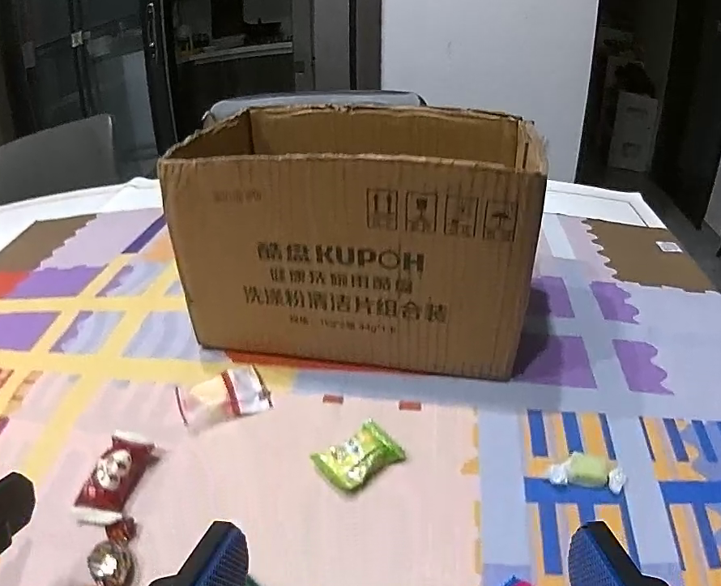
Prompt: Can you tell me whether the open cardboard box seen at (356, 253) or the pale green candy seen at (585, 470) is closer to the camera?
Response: The pale green candy.

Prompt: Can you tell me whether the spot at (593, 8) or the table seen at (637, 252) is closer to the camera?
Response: The table seen at (637, 252).

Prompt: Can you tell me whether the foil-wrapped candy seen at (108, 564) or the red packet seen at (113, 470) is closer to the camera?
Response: The foil-wrapped candy.

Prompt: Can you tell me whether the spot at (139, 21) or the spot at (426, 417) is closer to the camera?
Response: The spot at (426, 417).

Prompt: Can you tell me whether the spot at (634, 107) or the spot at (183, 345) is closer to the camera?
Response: The spot at (183, 345).

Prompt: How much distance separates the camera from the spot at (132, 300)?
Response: Around 44.8 cm.

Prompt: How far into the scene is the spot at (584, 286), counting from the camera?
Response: Around 43.6 cm.

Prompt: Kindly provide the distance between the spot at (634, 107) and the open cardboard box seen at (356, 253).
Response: Around 349.5 cm.

